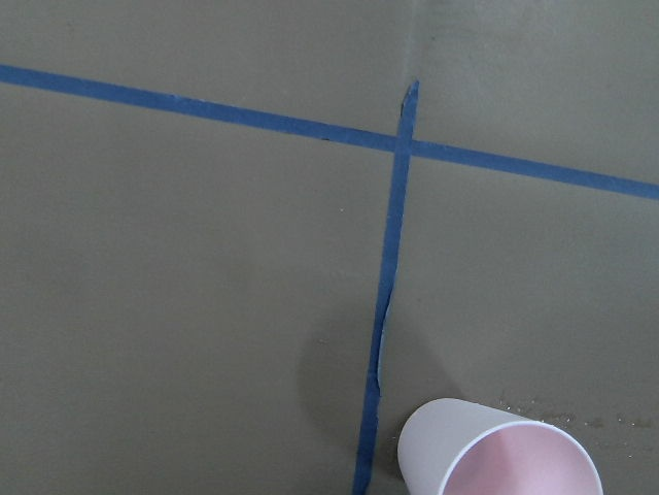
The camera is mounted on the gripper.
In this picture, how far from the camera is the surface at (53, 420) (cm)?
24.8 cm from the camera.

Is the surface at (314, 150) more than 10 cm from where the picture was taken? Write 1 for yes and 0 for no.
1

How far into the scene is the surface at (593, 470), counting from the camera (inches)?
It's roughly 8.1 in from the lens.

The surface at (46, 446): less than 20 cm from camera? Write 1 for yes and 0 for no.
0

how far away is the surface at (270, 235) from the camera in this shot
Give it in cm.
The camera is 27.2 cm from the surface at (270, 235).

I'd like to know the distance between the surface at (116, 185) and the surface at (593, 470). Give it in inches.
The distance is about 10.6 in.

